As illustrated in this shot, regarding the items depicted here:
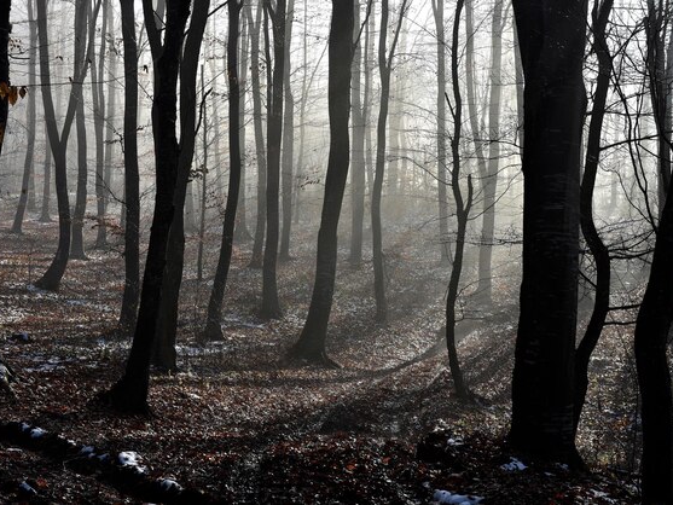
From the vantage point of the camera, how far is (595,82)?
381 inches

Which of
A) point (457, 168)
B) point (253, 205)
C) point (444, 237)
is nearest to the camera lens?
point (457, 168)

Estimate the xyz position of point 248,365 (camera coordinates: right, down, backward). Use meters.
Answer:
(-1.91, 2.45, -13.48)

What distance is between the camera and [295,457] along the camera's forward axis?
23.0 feet

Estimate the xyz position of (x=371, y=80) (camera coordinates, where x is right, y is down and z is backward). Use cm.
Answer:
(209, -1022, -3684)

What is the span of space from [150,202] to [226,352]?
35.9 m

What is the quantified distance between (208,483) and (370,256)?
2217 cm

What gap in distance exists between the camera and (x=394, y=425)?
1043 cm

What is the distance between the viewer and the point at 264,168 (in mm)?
28332

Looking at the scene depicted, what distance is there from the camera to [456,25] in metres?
11.9

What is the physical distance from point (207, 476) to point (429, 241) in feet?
79.7

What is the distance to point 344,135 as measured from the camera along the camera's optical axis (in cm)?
1419

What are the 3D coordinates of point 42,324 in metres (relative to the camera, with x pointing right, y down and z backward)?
(-6.67, 1.63, -14.23)

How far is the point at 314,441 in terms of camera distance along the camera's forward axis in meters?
8.16

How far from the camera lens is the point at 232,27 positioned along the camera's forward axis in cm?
1444

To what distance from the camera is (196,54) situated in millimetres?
11480

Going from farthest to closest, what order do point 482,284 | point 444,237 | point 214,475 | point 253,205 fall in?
point 253,205, point 444,237, point 482,284, point 214,475

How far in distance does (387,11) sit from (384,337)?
10.3m

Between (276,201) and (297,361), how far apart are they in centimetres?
579

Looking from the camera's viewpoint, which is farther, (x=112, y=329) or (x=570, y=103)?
(x=112, y=329)

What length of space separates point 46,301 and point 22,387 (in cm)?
951

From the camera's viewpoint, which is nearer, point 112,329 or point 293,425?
point 293,425
